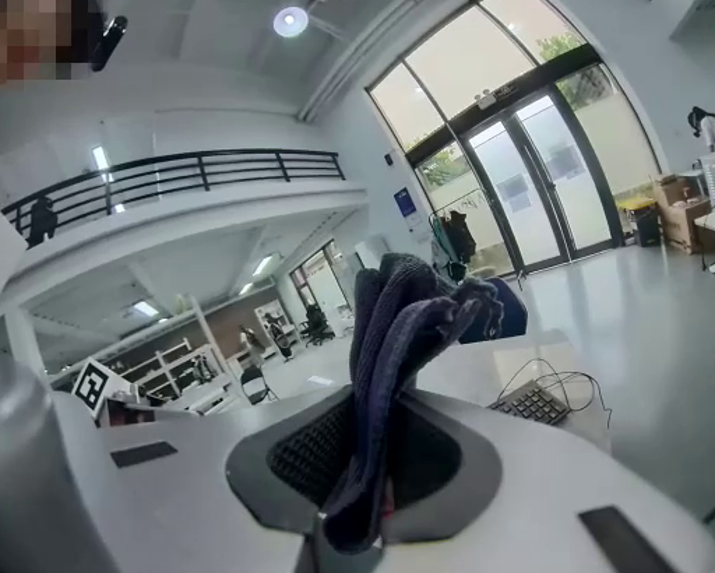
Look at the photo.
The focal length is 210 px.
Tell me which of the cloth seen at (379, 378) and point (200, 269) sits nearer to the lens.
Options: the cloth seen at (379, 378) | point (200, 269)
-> the cloth seen at (379, 378)
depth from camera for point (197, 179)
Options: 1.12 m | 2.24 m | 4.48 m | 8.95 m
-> 2.24 m
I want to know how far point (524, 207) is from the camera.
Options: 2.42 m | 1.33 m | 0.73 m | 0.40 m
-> 2.42 m
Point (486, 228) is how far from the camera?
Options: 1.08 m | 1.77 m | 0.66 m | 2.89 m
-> 2.89 m
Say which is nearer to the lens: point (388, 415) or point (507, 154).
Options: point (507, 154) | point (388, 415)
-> point (388, 415)
